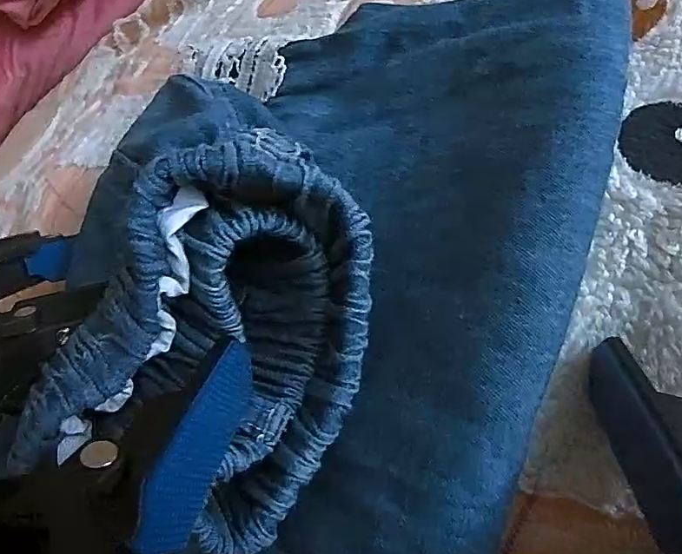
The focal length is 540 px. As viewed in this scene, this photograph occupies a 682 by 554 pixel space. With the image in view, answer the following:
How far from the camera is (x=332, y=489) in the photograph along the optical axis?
0.12 meters

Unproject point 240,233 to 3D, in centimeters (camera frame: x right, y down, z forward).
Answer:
(-2.1, -0.9, 10.9)

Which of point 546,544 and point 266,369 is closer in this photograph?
point 546,544

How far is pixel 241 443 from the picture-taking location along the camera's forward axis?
0.376ft

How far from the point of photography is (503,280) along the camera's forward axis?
104 millimetres

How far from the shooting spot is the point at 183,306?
11.1 cm

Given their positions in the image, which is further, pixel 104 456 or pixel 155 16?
pixel 155 16

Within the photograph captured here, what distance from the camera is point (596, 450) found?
95 millimetres

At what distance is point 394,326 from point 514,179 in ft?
0.14

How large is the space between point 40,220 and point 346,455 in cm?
31.0

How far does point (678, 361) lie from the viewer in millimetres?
91

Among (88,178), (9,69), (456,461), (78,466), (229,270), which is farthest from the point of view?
(9,69)

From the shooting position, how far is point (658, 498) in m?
0.07

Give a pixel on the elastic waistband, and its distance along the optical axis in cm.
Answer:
(286, 265), 11.8 cm

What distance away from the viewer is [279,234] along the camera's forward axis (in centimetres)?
11.2

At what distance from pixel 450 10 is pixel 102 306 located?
0.13 m

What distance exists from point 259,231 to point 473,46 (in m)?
0.08

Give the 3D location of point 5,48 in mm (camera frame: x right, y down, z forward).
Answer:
(-441, -267, 536)
